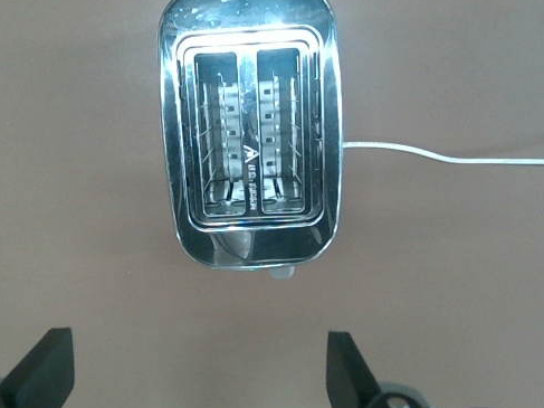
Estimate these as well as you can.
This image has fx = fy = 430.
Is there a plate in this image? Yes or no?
No
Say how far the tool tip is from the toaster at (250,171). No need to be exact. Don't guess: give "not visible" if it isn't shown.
227 mm
